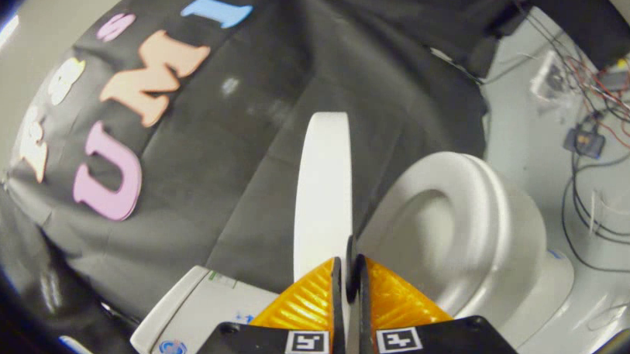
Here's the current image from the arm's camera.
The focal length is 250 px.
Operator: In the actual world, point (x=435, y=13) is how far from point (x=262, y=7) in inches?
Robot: 25.5 inches.
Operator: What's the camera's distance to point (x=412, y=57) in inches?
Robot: 30.9 inches.
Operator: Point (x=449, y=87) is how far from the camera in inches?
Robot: 31.3 inches.
